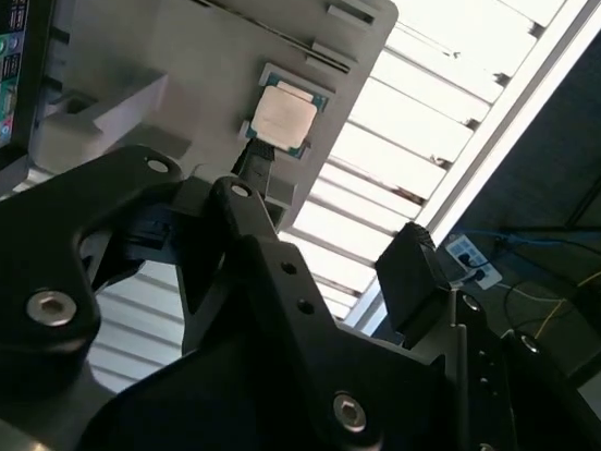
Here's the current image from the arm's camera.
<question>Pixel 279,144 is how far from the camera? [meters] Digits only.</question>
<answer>0.344</answer>
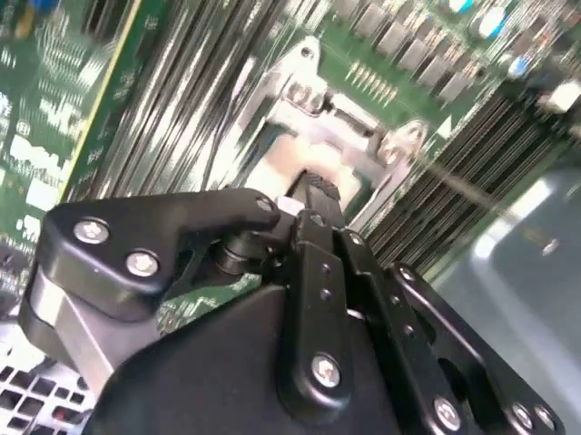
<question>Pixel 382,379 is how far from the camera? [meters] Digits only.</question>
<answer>0.079</answer>
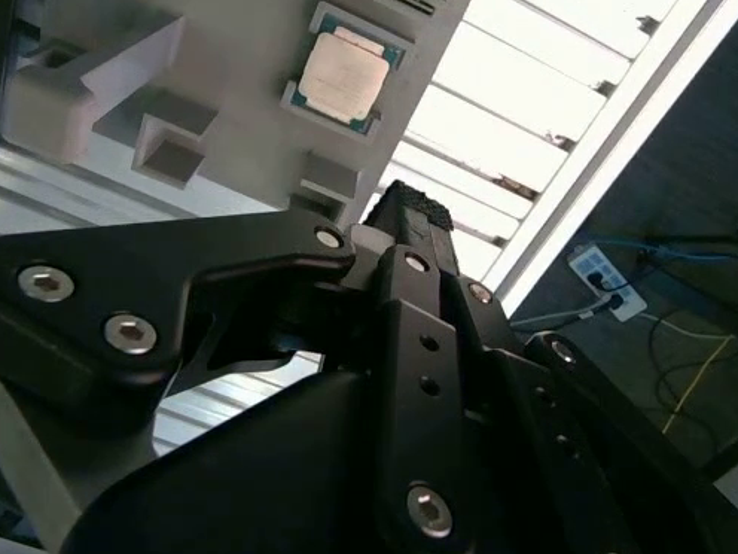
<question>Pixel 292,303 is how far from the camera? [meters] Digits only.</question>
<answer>0.111</answer>
